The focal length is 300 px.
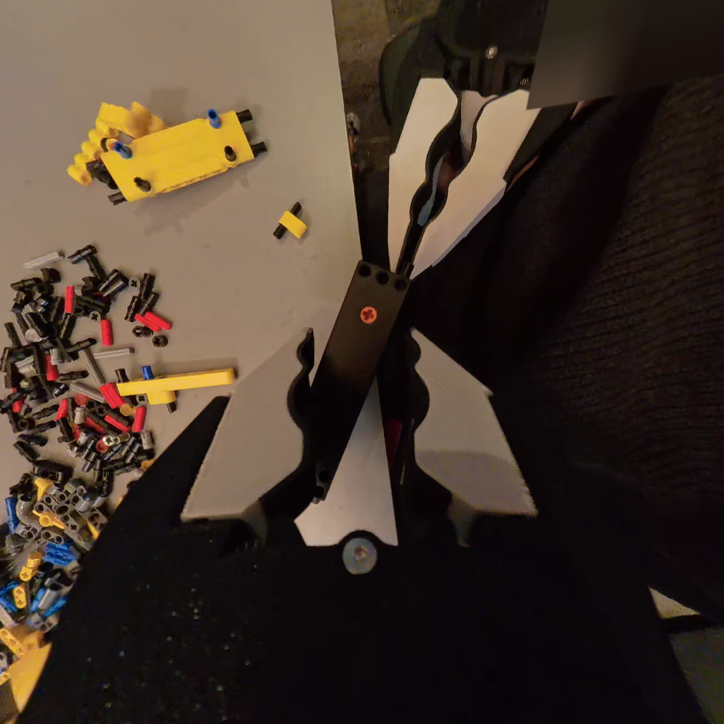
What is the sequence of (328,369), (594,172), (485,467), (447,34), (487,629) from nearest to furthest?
(487,629) → (485,467) → (328,369) → (447,34) → (594,172)

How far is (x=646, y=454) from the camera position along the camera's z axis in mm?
159

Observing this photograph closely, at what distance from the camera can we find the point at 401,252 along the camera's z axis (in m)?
0.163

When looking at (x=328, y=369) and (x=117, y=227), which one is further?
(x=117, y=227)

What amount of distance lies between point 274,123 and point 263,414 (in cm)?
17.8

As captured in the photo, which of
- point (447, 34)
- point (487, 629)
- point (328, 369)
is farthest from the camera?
point (447, 34)

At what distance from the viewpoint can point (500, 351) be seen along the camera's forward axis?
20.6 centimetres

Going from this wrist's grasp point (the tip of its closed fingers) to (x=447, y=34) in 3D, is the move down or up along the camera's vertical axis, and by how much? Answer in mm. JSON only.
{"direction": "up", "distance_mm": 150}

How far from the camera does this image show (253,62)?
0.566ft

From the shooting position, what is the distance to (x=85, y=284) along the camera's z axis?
184 mm

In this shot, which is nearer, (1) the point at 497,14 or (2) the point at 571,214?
(1) the point at 497,14

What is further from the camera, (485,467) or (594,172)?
(594,172)

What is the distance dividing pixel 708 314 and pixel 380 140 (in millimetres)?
891

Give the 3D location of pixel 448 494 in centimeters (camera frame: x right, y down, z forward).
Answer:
(1.9, 2.9, 6.6)

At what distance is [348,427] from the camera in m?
0.133

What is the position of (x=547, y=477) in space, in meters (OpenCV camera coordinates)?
(0.042, 0.026, 0.069)

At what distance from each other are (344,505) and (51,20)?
0.335 m

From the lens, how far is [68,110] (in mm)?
180

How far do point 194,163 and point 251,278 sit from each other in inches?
2.55

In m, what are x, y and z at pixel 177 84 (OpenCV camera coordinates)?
(-0.107, -0.160, 0.176)

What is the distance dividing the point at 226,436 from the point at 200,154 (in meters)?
0.165

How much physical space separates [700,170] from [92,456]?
1.183 ft

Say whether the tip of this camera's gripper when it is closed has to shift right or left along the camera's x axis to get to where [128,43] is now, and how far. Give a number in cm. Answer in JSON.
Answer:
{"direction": "left", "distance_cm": 13.4}

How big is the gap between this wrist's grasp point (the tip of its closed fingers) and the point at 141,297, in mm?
139

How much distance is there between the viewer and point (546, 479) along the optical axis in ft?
0.226

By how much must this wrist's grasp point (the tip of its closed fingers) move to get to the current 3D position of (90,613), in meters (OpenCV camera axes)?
(-0.043, 0.054, -0.104)

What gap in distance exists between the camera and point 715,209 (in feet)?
0.439
